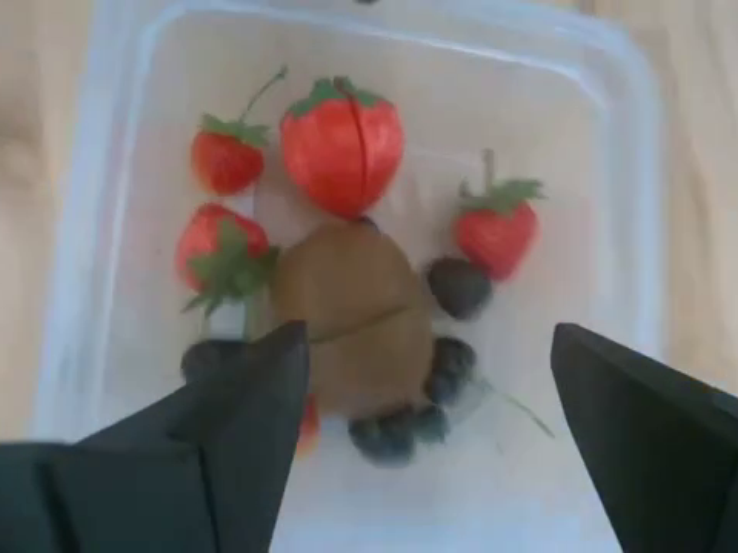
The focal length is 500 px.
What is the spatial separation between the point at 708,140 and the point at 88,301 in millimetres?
290

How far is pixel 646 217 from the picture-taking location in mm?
232

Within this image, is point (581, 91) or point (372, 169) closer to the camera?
point (372, 169)

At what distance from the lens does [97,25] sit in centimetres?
19.9

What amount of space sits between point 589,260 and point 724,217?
80 millimetres

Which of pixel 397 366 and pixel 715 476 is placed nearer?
pixel 715 476

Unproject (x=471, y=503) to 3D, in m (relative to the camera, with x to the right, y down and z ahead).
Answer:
(0.042, 0.093, 0.203)

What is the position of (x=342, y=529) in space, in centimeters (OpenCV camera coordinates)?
(-1.0, 9.8, 19.3)

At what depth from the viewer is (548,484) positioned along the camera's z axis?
0.209m

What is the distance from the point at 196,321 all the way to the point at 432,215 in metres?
0.106

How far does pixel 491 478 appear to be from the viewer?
0.205 metres

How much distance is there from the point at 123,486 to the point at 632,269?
0.236 m

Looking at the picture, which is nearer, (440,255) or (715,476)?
(715,476)

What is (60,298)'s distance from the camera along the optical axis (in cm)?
18.6

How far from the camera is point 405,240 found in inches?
8.37

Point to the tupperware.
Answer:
[592, 139]

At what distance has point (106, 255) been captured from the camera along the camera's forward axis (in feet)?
0.624

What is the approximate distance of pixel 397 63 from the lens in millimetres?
220
